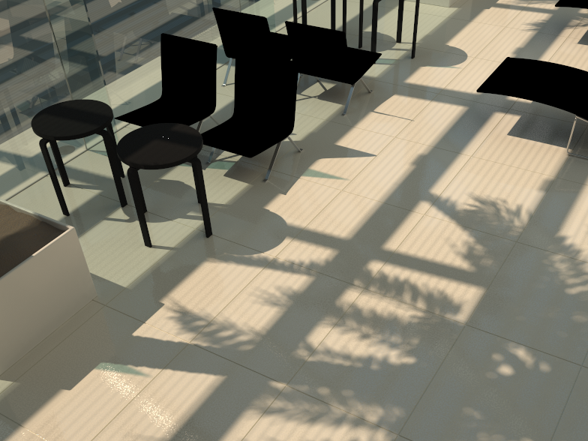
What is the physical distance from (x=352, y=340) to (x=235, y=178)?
7.96ft

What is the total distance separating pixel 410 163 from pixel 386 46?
9.49ft

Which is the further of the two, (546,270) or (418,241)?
(418,241)

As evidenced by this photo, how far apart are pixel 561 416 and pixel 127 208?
13.3 ft

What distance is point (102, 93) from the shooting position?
6397 mm

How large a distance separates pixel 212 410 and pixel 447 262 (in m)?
2.28

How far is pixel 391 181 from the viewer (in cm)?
626

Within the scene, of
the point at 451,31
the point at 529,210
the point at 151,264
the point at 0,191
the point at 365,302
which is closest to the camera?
the point at 365,302

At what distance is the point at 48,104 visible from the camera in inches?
254

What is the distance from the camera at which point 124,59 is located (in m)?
7.17

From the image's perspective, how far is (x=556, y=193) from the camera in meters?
6.00

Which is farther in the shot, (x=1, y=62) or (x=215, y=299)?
(x=1, y=62)

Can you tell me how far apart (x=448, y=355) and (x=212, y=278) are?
1941 millimetres

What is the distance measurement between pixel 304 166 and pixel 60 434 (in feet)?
11.6

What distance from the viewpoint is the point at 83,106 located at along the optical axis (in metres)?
6.02

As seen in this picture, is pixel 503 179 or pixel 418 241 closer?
pixel 418 241

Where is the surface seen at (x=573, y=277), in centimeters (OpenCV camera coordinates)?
(216, 43, 504)

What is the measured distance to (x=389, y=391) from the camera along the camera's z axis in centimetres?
417

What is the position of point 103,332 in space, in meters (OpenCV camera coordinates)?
(-1.39, 0.82, 4.74)

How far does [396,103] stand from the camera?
758 cm

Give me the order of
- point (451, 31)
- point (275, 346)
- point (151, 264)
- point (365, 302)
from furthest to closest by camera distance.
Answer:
point (451, 31), point (151, 264), point (365, 302), point (275, 346)

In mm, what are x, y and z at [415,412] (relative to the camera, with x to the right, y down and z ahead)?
(777, 1212, 4012)

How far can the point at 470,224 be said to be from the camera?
566 cm
